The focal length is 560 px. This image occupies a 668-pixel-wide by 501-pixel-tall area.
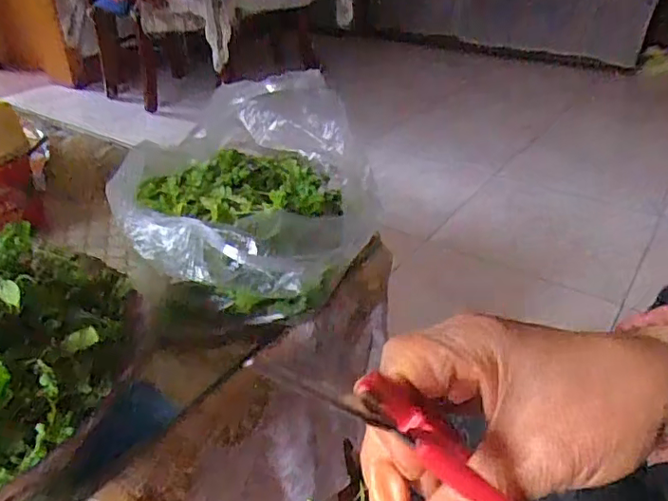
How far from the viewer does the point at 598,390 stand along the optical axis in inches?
7.36

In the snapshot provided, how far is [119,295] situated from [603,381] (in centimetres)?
33.2

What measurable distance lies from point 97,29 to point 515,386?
2.528m

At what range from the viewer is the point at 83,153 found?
2.832 ft

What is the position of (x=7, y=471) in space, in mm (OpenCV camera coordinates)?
(-170, 114, 291)

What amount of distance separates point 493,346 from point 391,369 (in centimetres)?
3.6

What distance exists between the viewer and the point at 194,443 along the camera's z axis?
419 mm

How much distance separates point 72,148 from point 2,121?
271 millimetres

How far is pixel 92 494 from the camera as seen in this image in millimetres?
369

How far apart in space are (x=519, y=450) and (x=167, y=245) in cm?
30.5

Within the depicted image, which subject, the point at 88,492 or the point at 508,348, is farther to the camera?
the point at 88,492

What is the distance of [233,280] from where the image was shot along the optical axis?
427 millimetres

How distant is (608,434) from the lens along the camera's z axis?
0.182m

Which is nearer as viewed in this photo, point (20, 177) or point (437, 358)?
point (437, 358)

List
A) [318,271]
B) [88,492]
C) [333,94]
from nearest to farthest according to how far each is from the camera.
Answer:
[88,492] < [318,271] < [333,94]

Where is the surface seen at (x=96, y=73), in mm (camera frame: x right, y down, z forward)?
(-1079, -803, 2548)

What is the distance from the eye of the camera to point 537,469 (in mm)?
181

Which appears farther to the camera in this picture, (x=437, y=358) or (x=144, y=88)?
(x=144, y=88)

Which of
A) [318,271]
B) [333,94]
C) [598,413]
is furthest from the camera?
[333,94]

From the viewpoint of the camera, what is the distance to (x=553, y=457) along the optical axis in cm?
18.1

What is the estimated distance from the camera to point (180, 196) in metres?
0.558

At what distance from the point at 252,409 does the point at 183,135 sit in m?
2.166

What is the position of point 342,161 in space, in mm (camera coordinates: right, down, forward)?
(8, -91, 578)
